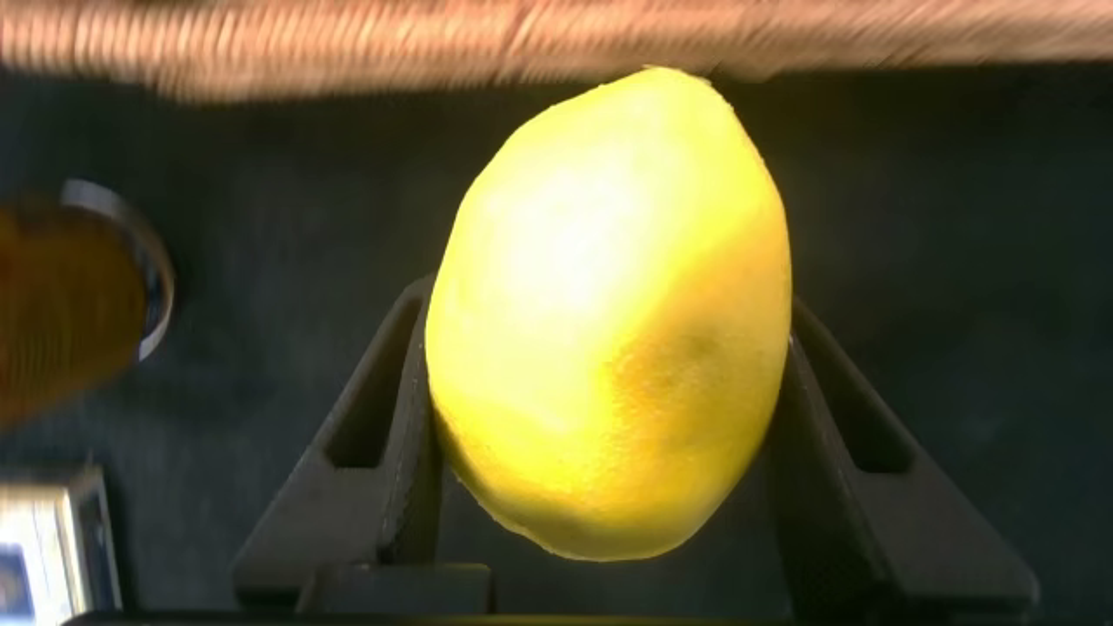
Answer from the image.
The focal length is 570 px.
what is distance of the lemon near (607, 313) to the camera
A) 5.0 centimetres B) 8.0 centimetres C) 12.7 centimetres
B) 8.0 centimetres
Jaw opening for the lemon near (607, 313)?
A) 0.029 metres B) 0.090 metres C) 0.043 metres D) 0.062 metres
D) 0.062 metres
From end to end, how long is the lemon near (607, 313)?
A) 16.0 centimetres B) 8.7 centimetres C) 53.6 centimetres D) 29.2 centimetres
B) 8.7 centimetres
